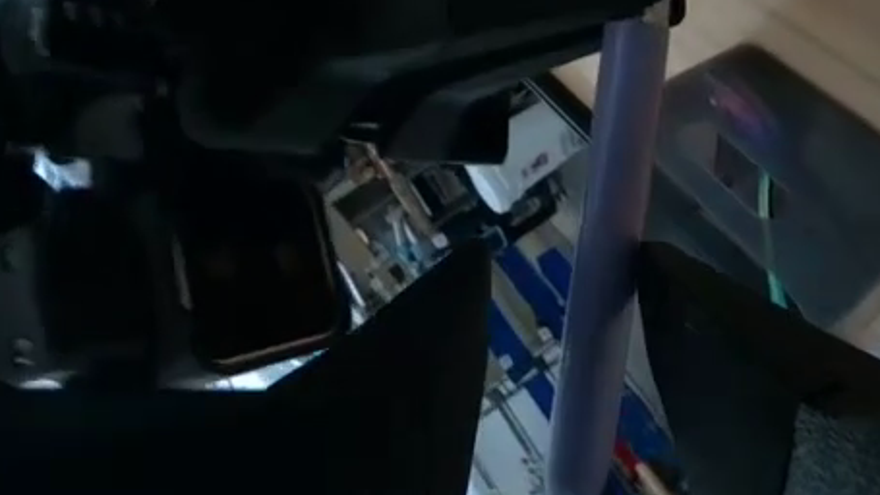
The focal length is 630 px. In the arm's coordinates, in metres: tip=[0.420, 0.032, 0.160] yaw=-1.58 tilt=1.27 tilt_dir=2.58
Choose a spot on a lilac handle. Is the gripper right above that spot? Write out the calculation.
Lilac handle: at (610, 196)
Going straight down, the gripper lands at: (581, 269)
Offset right in the image ≈ -0.007 m (as if seen from straight overhead; perspective puts the point's pixel right of the landing spot)
Offset up in the image ≈ 0.008 m
Image right, in the arm's axes = (cos(yaw), sin(yaw)) = (cos(-1.58), sin(-1.58)) = (-0.009, -1.000)
Image up, in the arm's axes = (-sin(yaw), cos(yaw)) = (1.000, -0.009)
Move = offset right × image right + offset up × image up = -0.007 × (-0.009, -1.000) + 0.008 × (1.000, -0.009) = (0.008, 0.007) m
New position = tip + move = (0.420, 0.032) + (0.008, 0.007) = (0.428, 0.039) m
Length of the move = √(0.008² + 0.007²) = 0.011 m
Lined up (within 0.02 m)? 0.011 < 0.02, so yes
